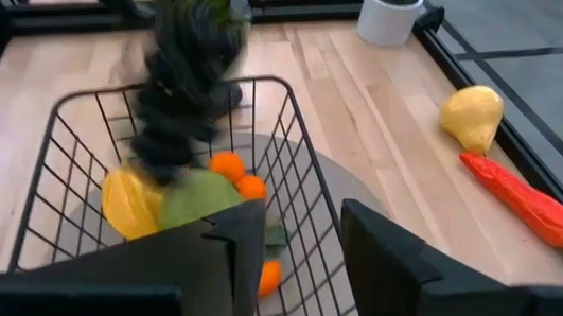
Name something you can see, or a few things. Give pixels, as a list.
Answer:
- green pear (204, 202)

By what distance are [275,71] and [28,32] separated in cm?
45.0

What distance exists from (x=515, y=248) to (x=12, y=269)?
488 millimetres

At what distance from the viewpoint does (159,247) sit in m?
0.060

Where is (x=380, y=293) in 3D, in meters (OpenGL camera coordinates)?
(0.022, -0.030, -0.077)

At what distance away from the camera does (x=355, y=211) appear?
0.320ft

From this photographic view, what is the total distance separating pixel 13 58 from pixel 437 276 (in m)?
0.701

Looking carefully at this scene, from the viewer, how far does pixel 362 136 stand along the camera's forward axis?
495 millimetres

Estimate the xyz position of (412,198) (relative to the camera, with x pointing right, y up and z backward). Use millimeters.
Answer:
(164, -51, -434)

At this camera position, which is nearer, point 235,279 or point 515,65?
point 235,279

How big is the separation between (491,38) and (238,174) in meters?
2.817

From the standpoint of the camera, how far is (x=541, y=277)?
0.385m

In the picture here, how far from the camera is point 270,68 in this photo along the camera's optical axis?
0.577 m

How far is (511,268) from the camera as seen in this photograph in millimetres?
387

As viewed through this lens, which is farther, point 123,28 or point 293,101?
point 123,28

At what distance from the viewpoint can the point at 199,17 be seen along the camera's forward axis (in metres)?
0.210

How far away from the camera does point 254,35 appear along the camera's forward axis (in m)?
0.635

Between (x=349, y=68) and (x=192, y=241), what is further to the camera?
(x=349, y=68)
